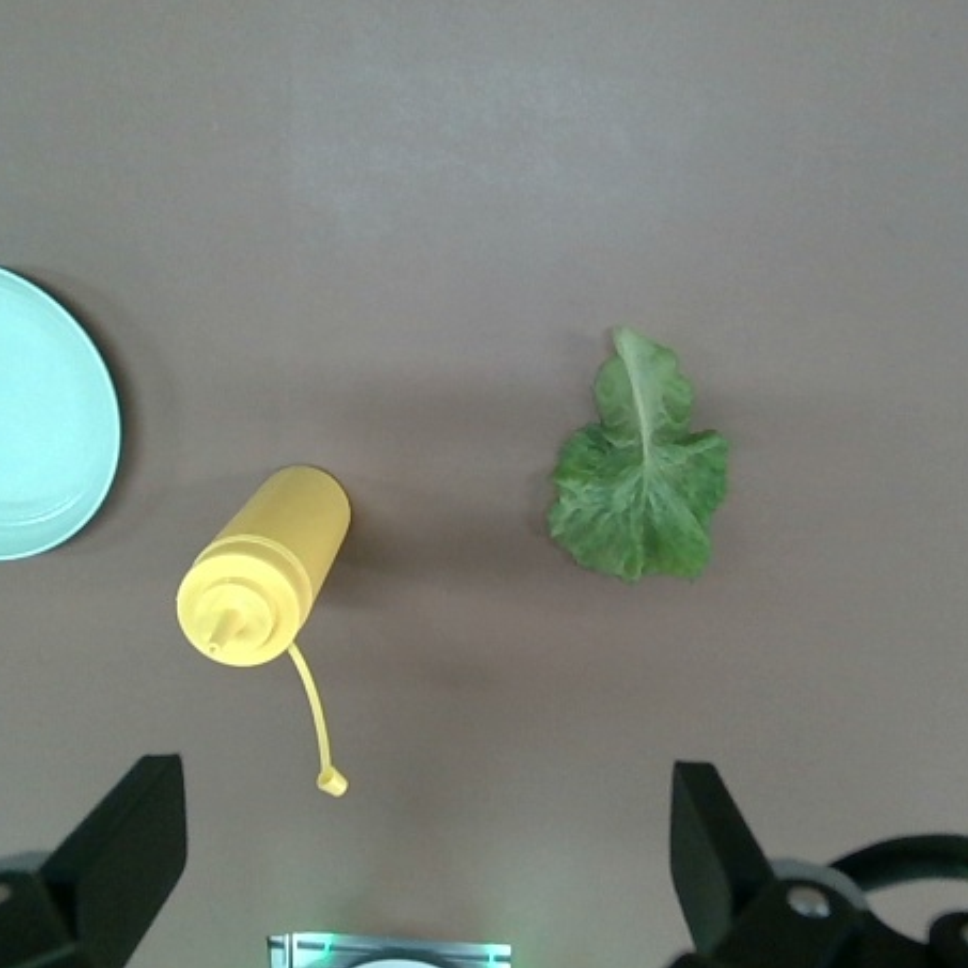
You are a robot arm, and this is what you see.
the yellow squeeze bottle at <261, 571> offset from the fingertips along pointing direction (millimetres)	238
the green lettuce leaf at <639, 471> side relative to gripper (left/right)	right
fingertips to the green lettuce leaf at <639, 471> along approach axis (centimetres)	37.4
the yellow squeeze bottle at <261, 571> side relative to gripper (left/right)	left
